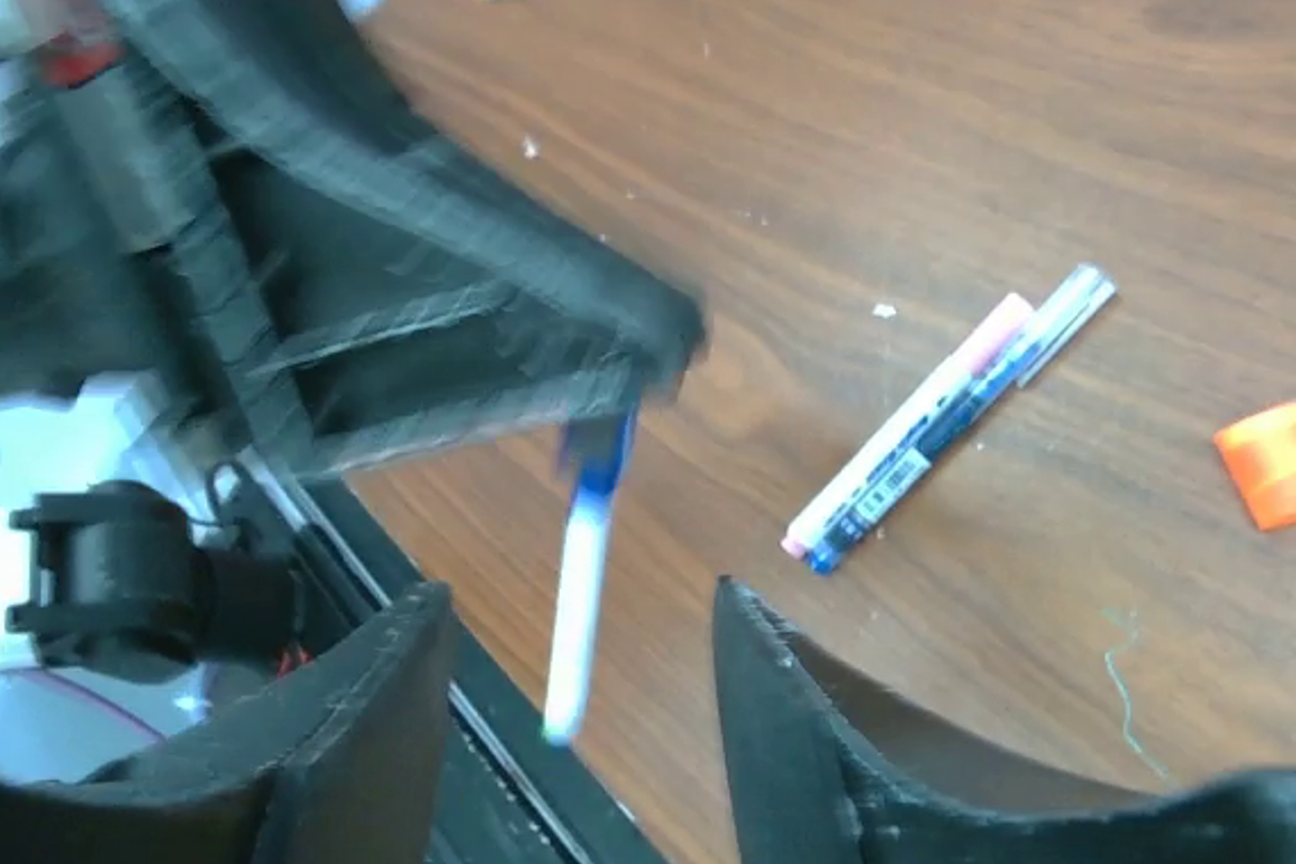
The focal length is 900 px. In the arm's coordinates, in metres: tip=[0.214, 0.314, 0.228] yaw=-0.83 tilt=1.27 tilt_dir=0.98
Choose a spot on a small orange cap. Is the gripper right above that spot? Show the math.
Small orange cap: pixel (1258, 446)
Spot straight below the gripper: (949, 696)
Error right in the image: about 0.100 m
Error up in the image: about 0.064 m
Image right, in the arm's axes = (cos(yaw), sin(yaw)) = (cos(-0.83), sin(-0.83)) = (0.675, -0.738)
Image up, in the arm's axes = (-sin(yaw), cos(yaw)) = (0.738, 0.675)
Move = error right * image right + error up * image up = 0.100 * (0.675, -0.738) + 0.064 * (0.738, 0.675) = (0.115, -0.031) m
Goal = tip + move = (0.214, 0.314) + (0.115, -0.031) = (0.329, 0.283) m
Distance to move = sqrt(0.115^2 + (-0.031)^2) = 0.119 m
Lined up (within 0.02 m)? 0.119 >= 0.02, so no
